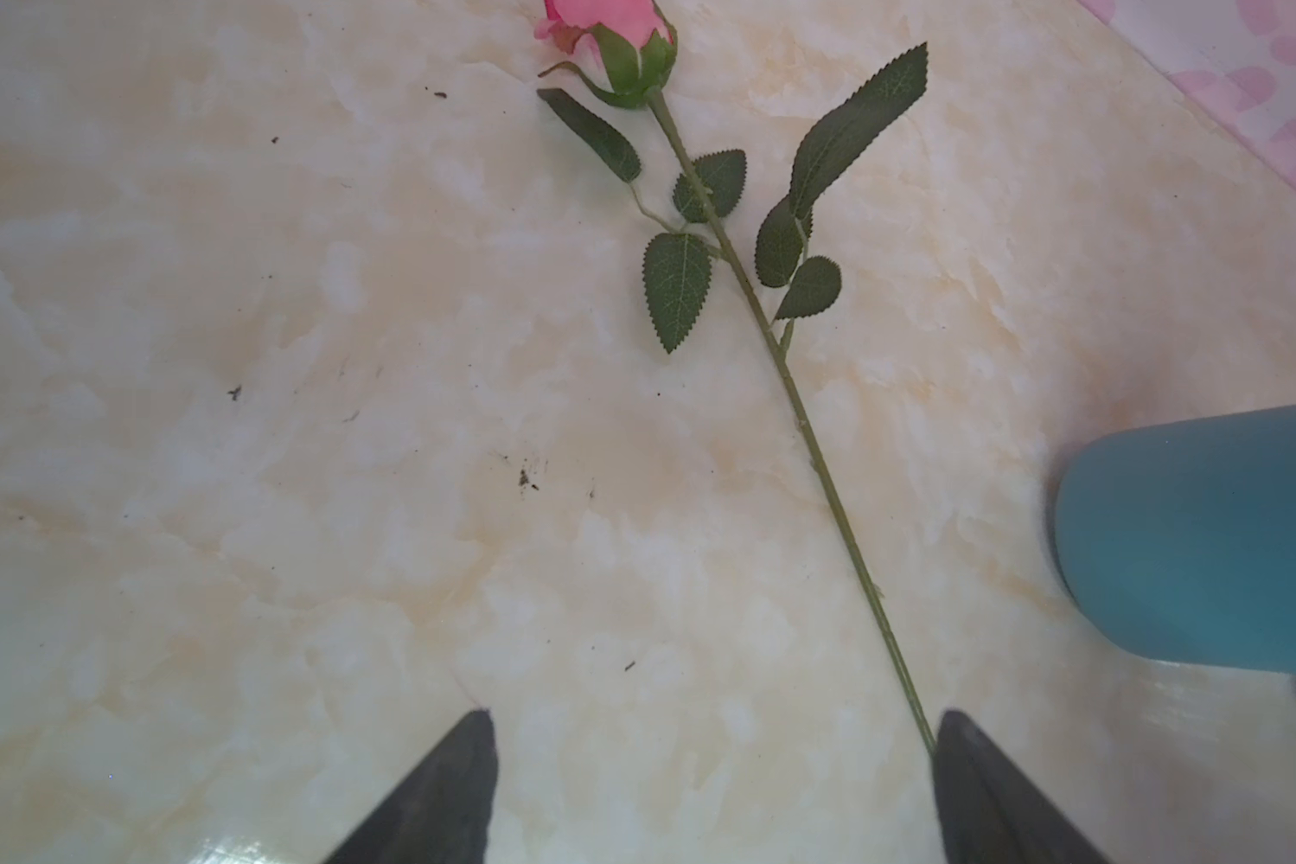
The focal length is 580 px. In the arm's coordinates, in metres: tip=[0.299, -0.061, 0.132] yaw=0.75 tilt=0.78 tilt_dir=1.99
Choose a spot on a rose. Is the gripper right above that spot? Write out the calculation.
Rose: pixel (711, 187)
Spot straight below the gripper: (595, 658)
Error right in the image ~ 0.042 m
Error up in the image ~ 0.183 m
Image right, in the arm's axes = (cos(yaw), sin(yaw)) = (cos(0.75), sin(0.75)) = (0.732, 0.682)
Image up, in the arm's axes = (-sin(yaw), cos(yaw)) = (-0.682, 0.732)
Move = error right * image right + error up * image up = 0.042 * (0.732, 0.682) + 0.183 * (-0.682, 0.732) = (-0.094, 0.163) m
Target = tip + move = (0.299, -0.061) + (-0.094, 0.163) = (0.205, 0.102) m
Length of the move = sqrt((-0.094)**2 + 0.163**2) = 0.188 m
Lined up (within 0.02 m)? 0.188 >= 0.02, so no
